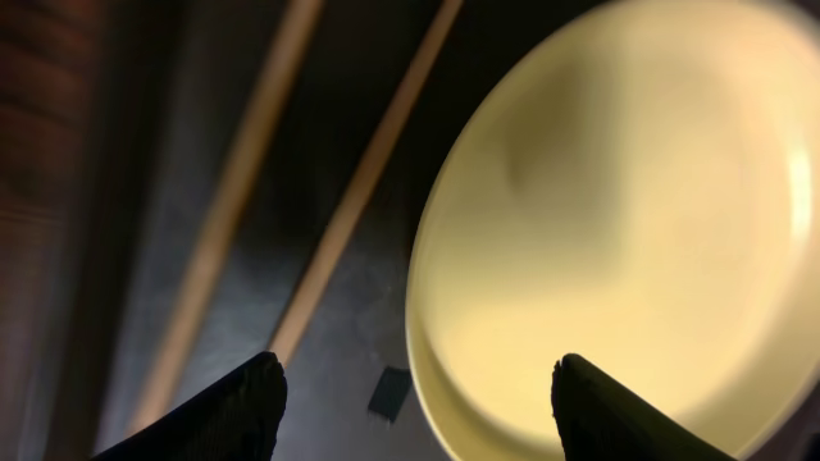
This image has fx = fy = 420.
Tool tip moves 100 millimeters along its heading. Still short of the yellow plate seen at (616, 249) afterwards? no
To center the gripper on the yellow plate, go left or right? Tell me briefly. Right!
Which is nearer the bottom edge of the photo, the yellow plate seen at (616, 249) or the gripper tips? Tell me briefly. The gripper tips are nearer the bottom of the photo than the yellow plate seen at (616, 249).
